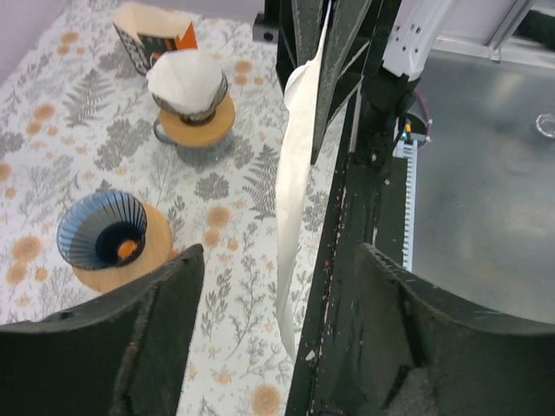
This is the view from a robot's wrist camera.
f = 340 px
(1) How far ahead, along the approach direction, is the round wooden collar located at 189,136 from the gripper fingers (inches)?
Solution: 13.7 inches.
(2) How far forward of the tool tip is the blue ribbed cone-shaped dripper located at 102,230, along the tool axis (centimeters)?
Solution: 16.9 centimeters.
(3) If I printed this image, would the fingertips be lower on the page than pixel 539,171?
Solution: Yes.
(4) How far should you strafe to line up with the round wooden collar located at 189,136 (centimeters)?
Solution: Left by 14.2 centimeters.
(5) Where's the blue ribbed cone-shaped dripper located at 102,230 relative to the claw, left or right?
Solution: Left.
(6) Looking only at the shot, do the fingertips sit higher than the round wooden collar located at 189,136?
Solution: No.
